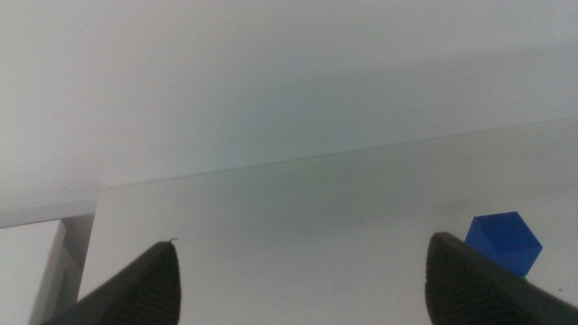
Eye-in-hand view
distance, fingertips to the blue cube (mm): 378
